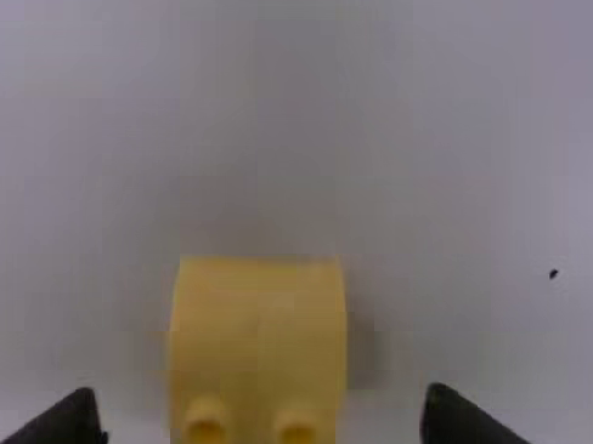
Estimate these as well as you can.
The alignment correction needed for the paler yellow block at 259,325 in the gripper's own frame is one millimetre left and twenty-two millimetres up.
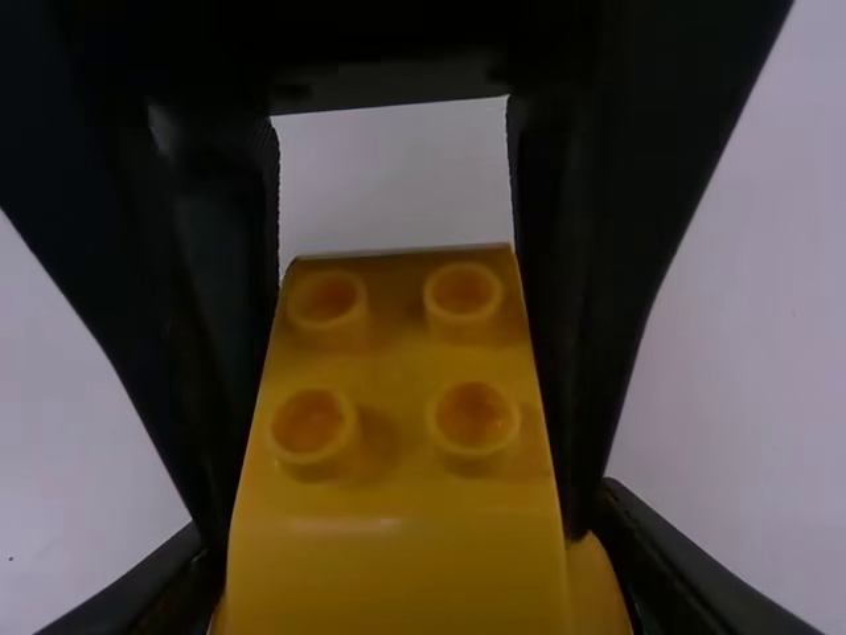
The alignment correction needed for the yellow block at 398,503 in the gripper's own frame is three millimetres left and thirty-four millimetres up.
